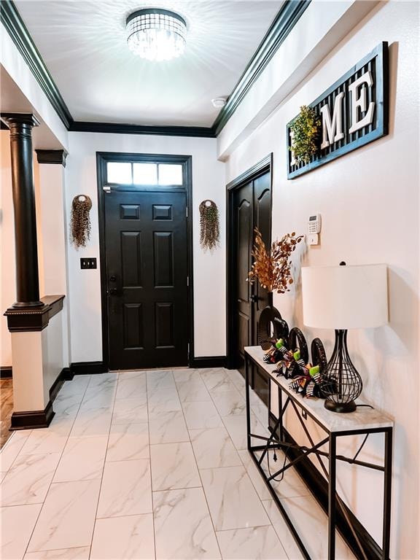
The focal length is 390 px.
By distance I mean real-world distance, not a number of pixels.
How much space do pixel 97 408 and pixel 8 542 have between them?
152cm

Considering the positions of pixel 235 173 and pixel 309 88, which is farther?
pixel 235 173

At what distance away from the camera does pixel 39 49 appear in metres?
2.57

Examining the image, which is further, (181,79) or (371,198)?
(181,79)

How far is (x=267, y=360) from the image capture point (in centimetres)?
231

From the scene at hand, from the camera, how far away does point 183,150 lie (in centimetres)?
430

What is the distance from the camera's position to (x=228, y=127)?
3729 mm

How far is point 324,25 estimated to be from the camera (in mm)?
1794

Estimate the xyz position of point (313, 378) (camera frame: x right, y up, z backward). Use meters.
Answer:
(0.48, -0.45, -1.79)

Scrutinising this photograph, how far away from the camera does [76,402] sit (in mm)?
3502

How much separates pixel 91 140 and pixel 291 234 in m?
2.71

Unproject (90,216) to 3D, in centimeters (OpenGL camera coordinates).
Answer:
(-126, 66, -412)

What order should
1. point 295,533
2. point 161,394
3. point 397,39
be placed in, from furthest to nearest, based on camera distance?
1. point 161,394
2. point 295,533
3. point 397,39

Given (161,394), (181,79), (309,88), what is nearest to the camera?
(309,88)

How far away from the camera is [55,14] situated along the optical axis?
2.19 m

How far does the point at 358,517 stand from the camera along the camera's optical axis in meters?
1.79

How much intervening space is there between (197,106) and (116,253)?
5.59ft

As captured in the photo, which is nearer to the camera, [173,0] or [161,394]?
[173,0]

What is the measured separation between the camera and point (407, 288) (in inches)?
55.7

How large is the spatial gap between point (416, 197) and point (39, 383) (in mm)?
2825

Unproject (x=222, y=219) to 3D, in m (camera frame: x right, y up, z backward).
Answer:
(0.14, 0.68, -4.38)

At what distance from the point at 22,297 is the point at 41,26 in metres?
1.83

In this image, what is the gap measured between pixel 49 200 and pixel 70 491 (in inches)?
108
